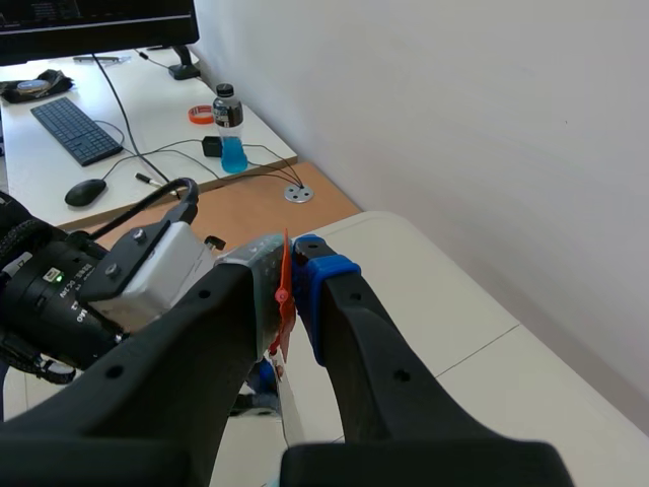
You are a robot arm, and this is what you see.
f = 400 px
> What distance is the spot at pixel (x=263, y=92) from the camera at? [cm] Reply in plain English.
The z-distance from the camera to the spot at pixel (x=263, y=92) is 123.6 centimeters.
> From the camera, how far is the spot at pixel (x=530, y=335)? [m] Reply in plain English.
The spot at pixel (x=530, y=335) appears at a camera distance of 0.490 meters.
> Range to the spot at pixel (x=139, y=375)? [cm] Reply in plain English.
From where the picture was taken, the spot at pixel (x=139, y=375) is about 6.3 centimeters away.
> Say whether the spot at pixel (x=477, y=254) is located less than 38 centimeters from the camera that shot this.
No.
